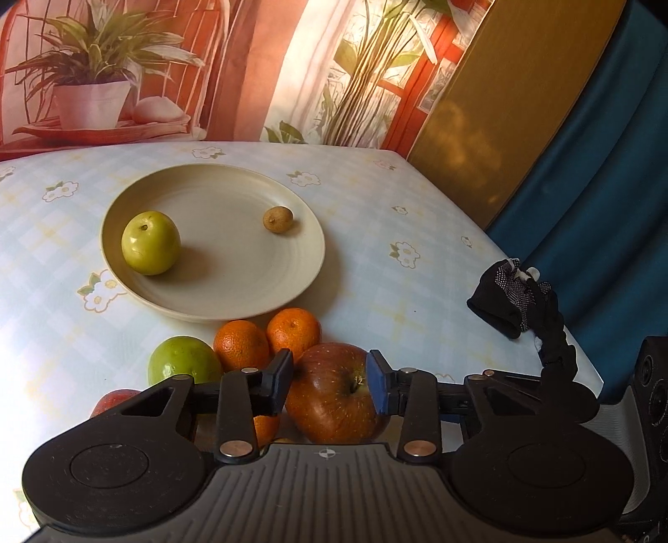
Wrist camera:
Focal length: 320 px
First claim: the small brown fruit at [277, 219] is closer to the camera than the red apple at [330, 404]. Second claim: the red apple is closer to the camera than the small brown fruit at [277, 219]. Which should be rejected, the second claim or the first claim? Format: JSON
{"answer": "the first claim"}
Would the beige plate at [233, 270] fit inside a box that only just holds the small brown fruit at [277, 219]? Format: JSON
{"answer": "no"}
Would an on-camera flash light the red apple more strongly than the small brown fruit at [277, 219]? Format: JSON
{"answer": "yes"}
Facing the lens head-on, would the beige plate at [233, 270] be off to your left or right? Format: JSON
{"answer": "right"}
